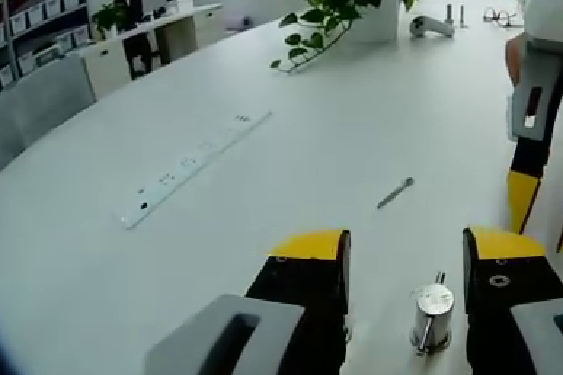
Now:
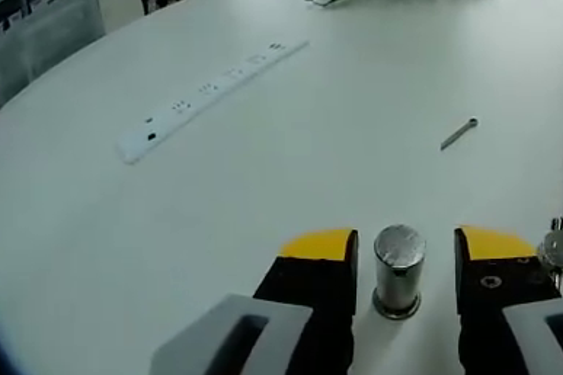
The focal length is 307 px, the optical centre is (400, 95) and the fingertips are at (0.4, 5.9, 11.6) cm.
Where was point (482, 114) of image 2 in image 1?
[429, 168]
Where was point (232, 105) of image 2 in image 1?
[212, 174]
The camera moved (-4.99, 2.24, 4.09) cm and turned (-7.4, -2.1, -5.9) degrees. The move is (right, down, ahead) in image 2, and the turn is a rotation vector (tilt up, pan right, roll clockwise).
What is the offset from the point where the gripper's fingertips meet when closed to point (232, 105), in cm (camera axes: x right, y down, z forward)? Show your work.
Same point in image 1: (212, 174)
Lens distortion: too large to triangulate
Estimated depth: about 28.4 cm
Right of the camera: about -17.5 cm
Down from the camera: about 1.0 cm
From the fingertips = (right, down, depth) - fingertips = (-17.5, 1.0, 28.4) - (0.4, 5.9, 11.6) = (-17.9, -4.9, 16.8) cm
Would closing now pinch that exact spot? no
